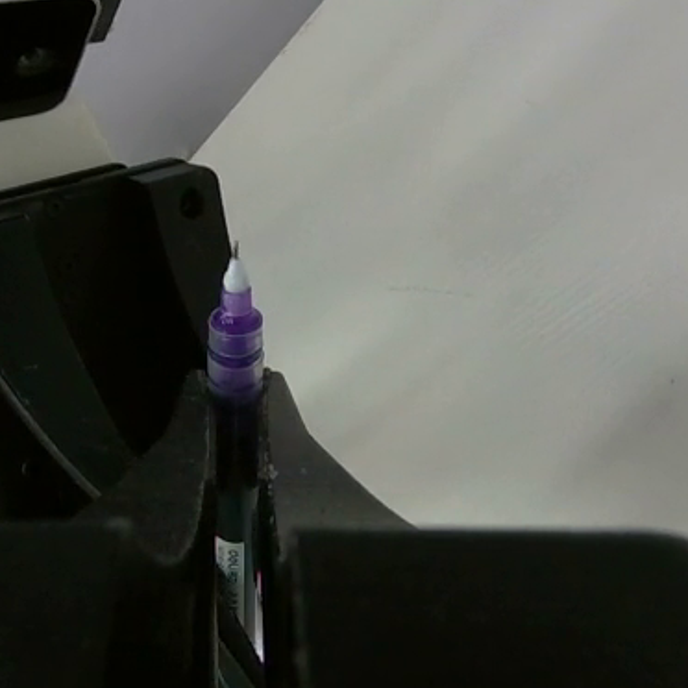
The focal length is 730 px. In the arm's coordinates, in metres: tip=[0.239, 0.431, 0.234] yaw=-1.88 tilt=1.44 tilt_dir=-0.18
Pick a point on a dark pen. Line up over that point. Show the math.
Dark pen: at (235, 343)
Going straight down, the gripper lands at: (627, 538)
Error right in the image ≈ 0.021 m (measured parallel to the ground, though from here the point appears left of the landing spot)
Error up in the image ≈ -0.004 m
Image right, in the arm's axes = (cos(yaw), sin(yaw)) = (cos(-1.88), sin(-1.88)) = (-0.304, -0.953)
Image up, in the arm's axes = (-sin(yaw), cos(yaw)) = (0.953, -0.304)
Move = error right · image right + error up · image up = 0.021 · (-0.304, -0.953) + (-0.004) · (0.953, -0.304) = (-0.010, -0.019) m
Goal = tip + move = (0.239, 0.431) + (-0.010, -0.019) = (0.229, 0.412) m
Length of the move = √((-0.010)² + (-0.019)²) = 0.021 m
Lined up already (within 0.02 m)? 0.021 ≥ 0.02, so no
